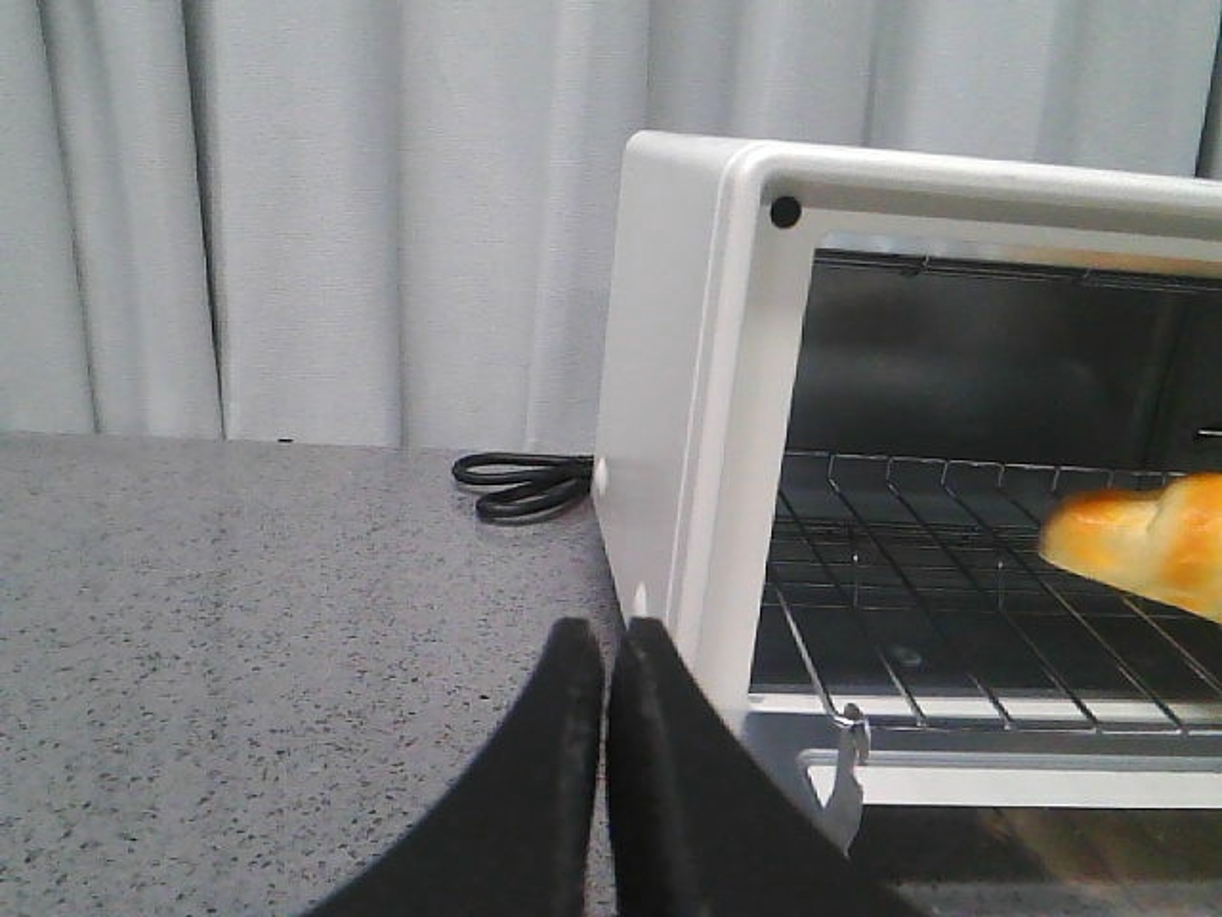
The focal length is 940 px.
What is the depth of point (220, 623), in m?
0.388
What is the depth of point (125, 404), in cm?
58.7
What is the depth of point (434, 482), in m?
0.556
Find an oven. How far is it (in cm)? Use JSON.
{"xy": [875, 354], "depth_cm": 47.2}
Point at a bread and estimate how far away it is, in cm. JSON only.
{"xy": [1148, 543], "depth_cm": 28.5}
